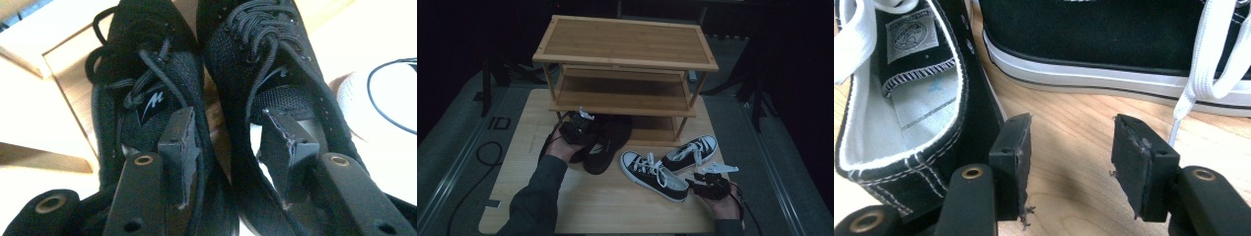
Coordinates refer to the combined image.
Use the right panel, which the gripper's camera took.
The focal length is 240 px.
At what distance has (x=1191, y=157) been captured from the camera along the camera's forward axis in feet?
0.446

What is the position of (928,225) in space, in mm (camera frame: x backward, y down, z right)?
(-63, 28, -30)

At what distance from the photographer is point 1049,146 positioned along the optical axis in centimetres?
14.6

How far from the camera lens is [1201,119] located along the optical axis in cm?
14.5

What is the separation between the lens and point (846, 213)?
139 millimetres

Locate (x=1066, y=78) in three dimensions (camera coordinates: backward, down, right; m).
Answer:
(-0.142, -0.023, 0.014)

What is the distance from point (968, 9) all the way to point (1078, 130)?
0.371 feet

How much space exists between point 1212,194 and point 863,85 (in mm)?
136

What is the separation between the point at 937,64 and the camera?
5.54 inches

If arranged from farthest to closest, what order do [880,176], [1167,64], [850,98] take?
[1167,64] > [850,98] > [880,176]

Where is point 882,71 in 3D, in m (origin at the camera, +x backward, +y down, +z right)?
(-0.142, -0.027, -0.093)

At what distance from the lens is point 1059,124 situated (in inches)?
5.99

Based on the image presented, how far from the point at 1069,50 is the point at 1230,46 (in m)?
0.080

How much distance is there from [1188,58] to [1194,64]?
0.015 meters

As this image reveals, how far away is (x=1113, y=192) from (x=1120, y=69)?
6.8 centimetres

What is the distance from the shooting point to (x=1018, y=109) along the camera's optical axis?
0.522ft

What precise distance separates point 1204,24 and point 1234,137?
7.7cm

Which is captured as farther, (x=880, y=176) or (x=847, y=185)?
(x=847, y=185)

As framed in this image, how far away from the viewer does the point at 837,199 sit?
5.62 inches

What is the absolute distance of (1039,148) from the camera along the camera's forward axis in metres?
0.146

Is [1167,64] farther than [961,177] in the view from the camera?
Yes

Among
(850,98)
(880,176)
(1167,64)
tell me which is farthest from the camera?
(1167,64)
